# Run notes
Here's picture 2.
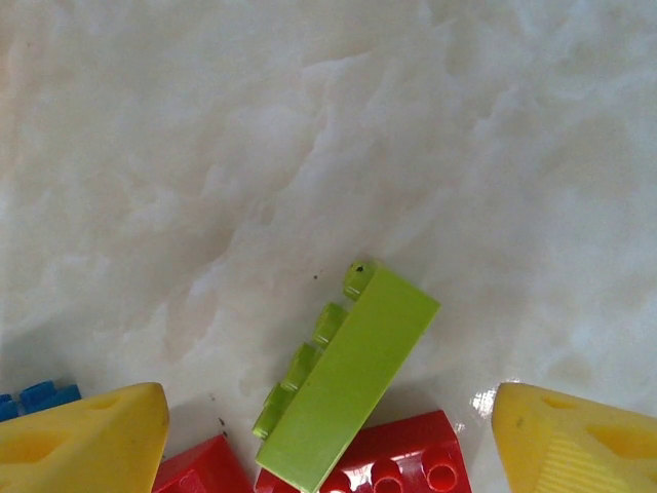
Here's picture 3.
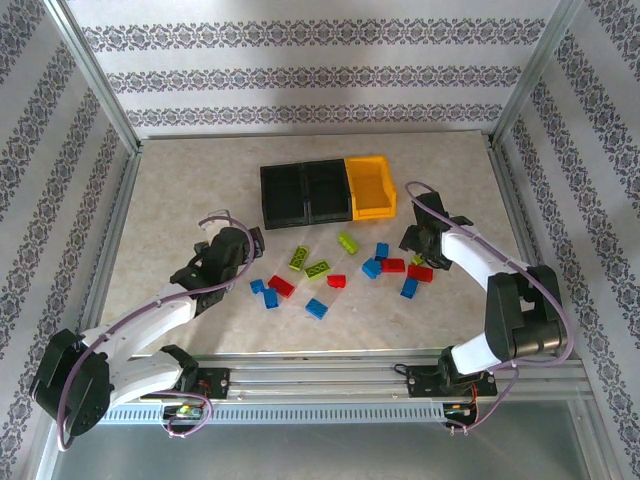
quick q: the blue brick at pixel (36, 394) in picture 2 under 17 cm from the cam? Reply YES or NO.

YES

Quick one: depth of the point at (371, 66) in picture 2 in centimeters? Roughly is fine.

about 13 cm

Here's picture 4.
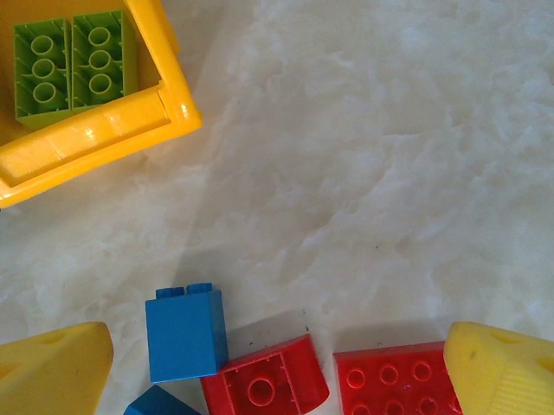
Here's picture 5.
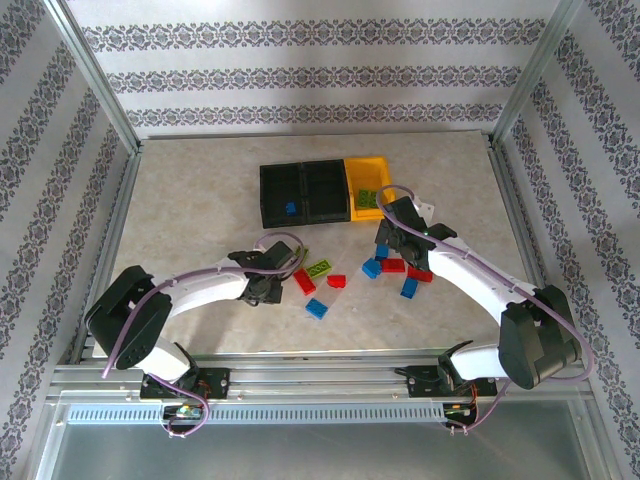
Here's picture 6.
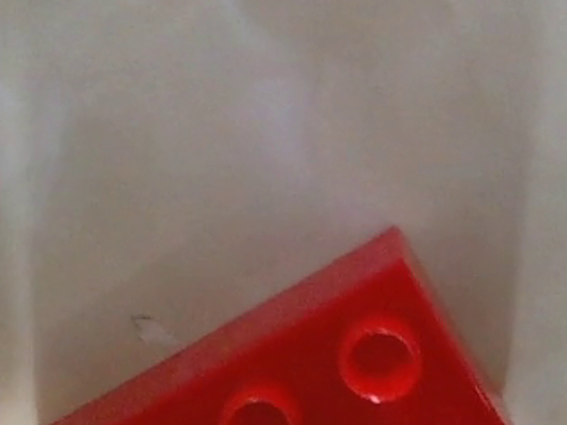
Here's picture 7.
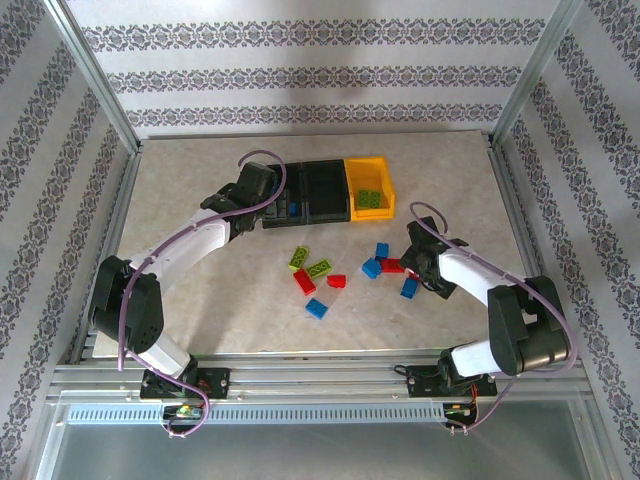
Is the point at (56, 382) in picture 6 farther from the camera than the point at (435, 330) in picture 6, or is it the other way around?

the point at (56, 382) in picture 6

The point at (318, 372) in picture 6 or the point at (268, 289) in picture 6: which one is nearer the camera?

the point at (318, 372) in picture 6

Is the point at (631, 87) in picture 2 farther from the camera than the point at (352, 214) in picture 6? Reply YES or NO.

YES

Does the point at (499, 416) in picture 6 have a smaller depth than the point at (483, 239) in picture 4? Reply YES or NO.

YES

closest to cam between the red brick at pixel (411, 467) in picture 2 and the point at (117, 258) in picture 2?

the red brick at pixel (411, 467) in picture 2

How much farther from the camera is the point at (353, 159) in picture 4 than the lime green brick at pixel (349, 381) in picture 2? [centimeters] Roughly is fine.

10 cm

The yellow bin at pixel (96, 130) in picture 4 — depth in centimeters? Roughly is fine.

about 17 cm

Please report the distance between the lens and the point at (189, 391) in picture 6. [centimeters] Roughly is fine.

about 9 cm

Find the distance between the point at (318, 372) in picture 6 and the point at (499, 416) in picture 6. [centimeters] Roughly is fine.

about 2 cm

